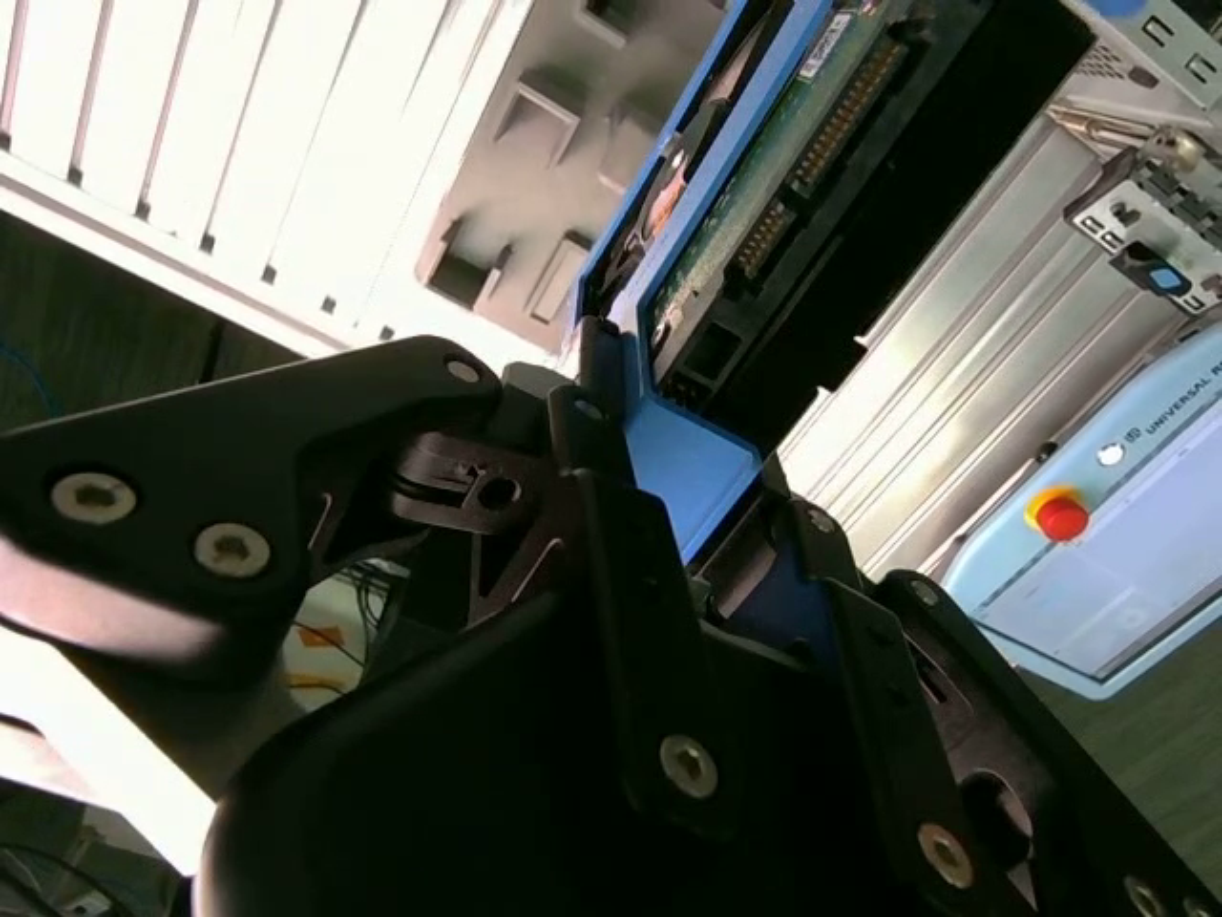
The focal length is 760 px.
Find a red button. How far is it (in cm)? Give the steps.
Position in the image: (1058, 511)
Edges: (1041, 532), (1077, 495)
Apparent size = sqrt((1077 - 1041)^2 + (532 - 495)^2) = 52 px
Physical size: about 3.3 cm
Distance = focal length * physical size / apparent size = 760 * 3.3 / 52 = 48.2 cm
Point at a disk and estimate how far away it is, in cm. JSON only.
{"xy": [764, 172], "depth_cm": 13.1}
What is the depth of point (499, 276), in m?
0.431
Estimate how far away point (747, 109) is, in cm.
15.1
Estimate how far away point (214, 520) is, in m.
0.071
